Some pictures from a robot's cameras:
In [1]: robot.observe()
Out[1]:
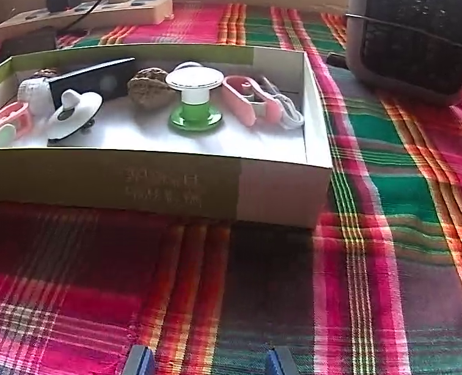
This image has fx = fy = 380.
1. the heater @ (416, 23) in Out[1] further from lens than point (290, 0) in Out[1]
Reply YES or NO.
NO.
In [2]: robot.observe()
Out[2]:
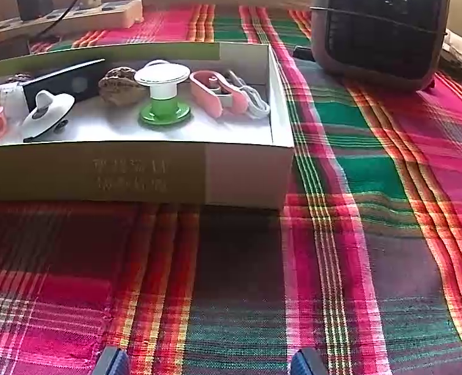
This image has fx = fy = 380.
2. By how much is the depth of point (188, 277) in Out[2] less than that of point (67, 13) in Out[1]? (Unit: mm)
297 millimetres.
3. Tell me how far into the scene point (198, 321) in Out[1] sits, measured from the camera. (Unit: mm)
134 millimetres.
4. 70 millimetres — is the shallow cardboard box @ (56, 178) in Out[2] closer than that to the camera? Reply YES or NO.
NO.
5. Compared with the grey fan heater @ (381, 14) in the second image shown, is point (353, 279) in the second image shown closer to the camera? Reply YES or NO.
YES.
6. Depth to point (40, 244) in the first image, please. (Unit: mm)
159 millimetres.
